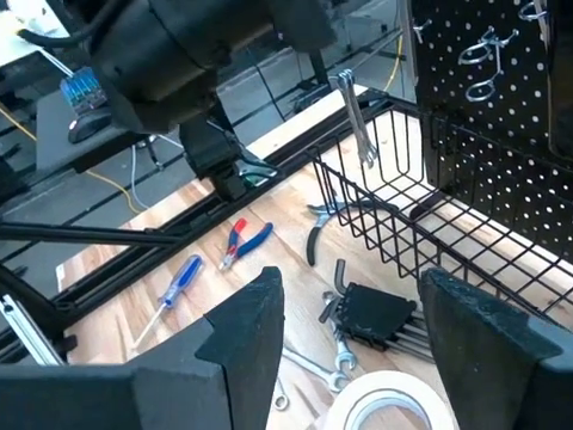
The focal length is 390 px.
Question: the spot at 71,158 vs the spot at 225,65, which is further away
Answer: the spot at 71,158

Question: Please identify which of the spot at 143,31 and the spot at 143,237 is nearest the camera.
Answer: the spot at 143,31

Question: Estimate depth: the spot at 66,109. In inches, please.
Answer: approximately 43.7 in

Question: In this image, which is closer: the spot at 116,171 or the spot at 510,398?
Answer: the spot at 510,398

